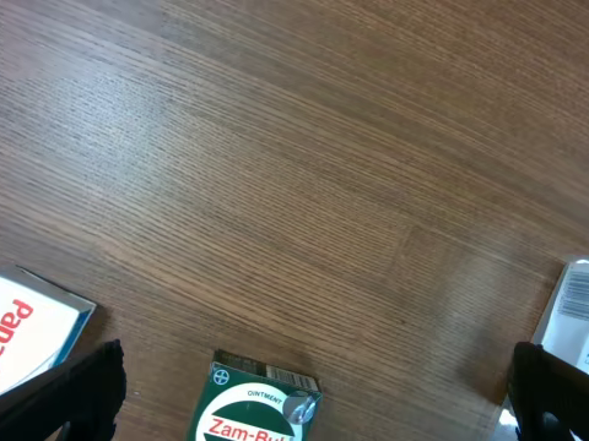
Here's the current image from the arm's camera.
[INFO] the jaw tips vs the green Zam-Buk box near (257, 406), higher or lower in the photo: higher
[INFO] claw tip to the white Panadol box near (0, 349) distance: 18.3cm
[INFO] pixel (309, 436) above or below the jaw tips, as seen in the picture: below
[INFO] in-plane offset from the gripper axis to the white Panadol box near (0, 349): 15.4cm to the left, 6.8cm down
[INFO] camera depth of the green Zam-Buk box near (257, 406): 20.9cm
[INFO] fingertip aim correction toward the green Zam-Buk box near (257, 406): 3.2cm to the left, 10.7cm down
